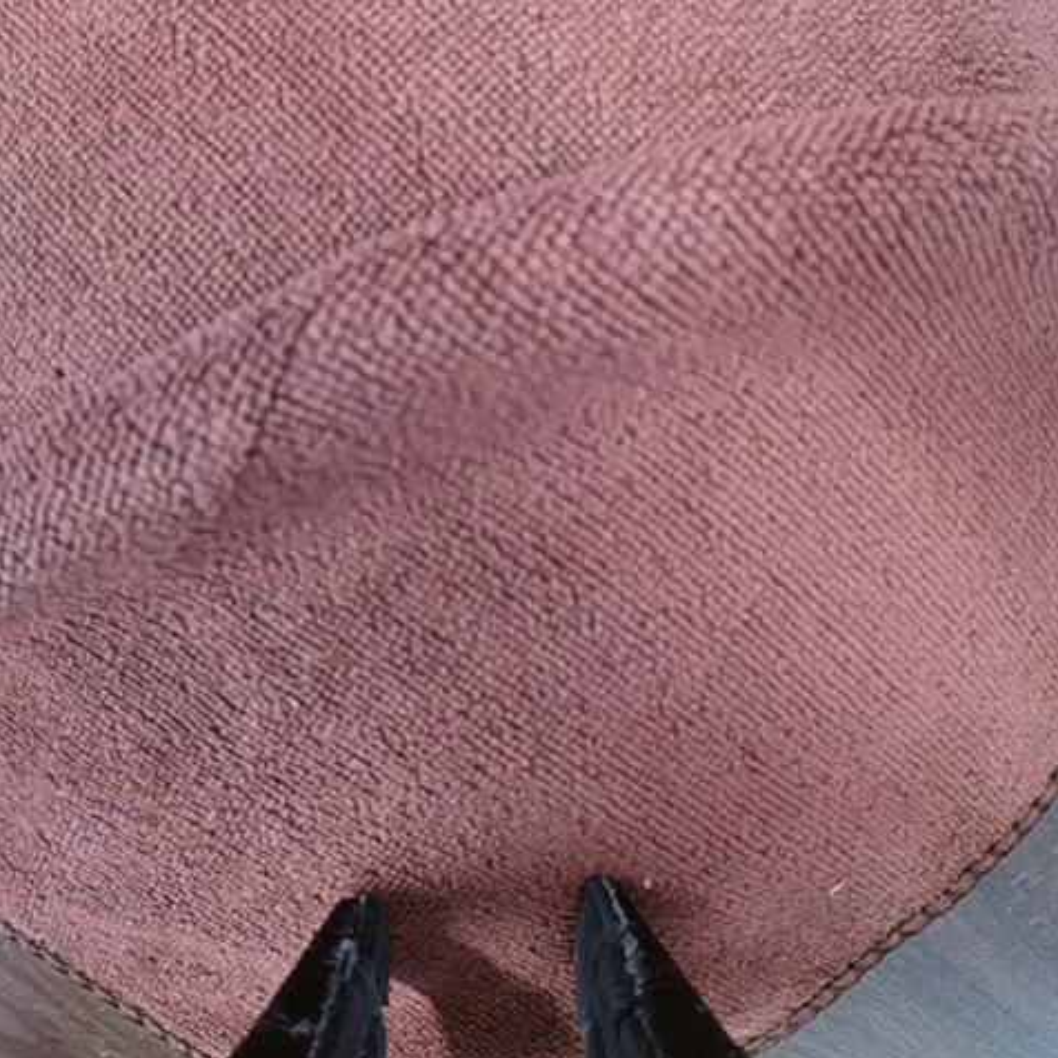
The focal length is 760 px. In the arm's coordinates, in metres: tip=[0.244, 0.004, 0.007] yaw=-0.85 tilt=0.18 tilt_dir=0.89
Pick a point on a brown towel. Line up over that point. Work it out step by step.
Brown towel: at (447, 456)
Going straight down, the gripper lands at: (483, 925)
Gap right in the image: about -0.002 m
Gap up in the image: about 0.064 m
Image right, in the arm's axes = (cos(yaw), sin(yaw)) = (cos(-0.85), sin(-0.85)) = (0.660, -0.751)
Image up, in the arm's axes = (-sin(yaw), cos(yaw)) = (0.751, 0.660)
Move = gap right * image right + gap up * image up = -0.002 * (0.660, -0.751) + 0.064 * (0.751, 0.660) = (0.047, 0.044) m
New position = tip + move = (0.244, 0.004) + (0.047, 0.044) = (0.291, 0.048) m
Length of the move = sqrt(0.047^2 + 0.044^2) = 0.064 m
Lined up before the move (within 0.02 m)? 0.064 >= 0.02, so no
